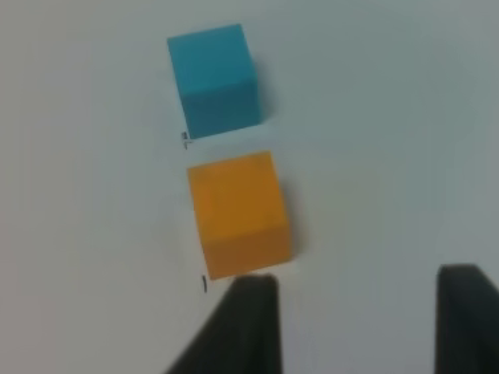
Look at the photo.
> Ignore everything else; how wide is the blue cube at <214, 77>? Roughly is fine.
I'd put it at 4 cm.
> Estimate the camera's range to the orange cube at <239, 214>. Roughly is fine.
The camera is 37 cm from the orange cube at <239, 214>.
